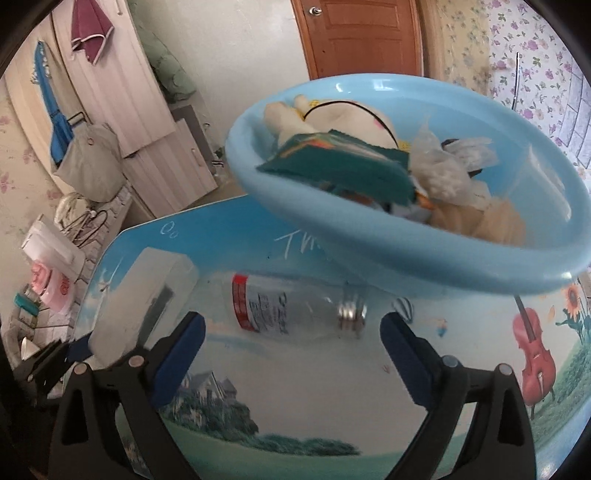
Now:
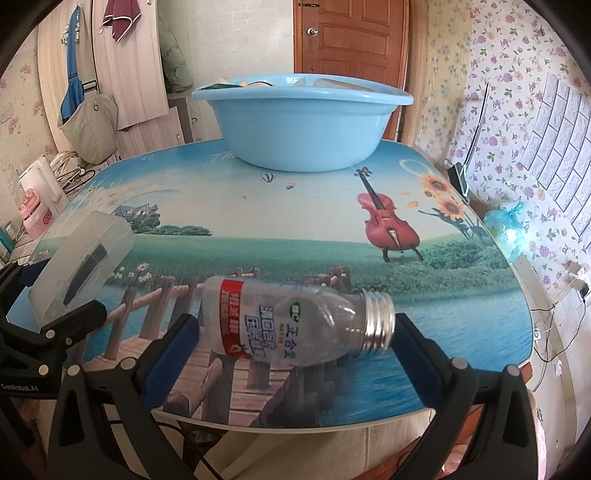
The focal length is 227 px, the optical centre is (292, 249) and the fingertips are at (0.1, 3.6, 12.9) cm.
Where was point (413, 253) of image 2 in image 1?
[550, 395]
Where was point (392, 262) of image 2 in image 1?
[535, 418]
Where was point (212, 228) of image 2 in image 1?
[359, 442]
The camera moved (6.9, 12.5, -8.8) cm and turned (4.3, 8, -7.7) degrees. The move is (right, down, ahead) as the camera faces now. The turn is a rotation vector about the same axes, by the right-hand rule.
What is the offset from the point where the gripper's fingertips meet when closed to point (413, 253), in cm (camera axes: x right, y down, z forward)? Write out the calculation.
Match in image 1: (550, 395)
Lens distortion: too large to triangulate
Depth ≈ 14.6 cm
Right of the camera ≈ 8.6 cm
Down from the camera ≈ 0.3 cm
Offset = (right, down, depth) − fingertips = (8.6, 0.3, 14.6) − (0.1, 3.6, 12.9) = (8.5, -3.3, 1.7) cm
Between the fingers? no
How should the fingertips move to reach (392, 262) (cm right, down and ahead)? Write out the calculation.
Match in image 1: (535, 418)
Lens distortion: too large to triangulate
Depth ≈ 14.1 cm
Right of the camera ≈ 6.6 cm
Down from the camera ≈ 0.9 cm
Offset = (right, down, depth) − fingertips = (6.6, 0.9, 14.1) − (0.1, 3.6, 12.9) = (6.5, -2.7, 1.2) cm
Between the fingers? no
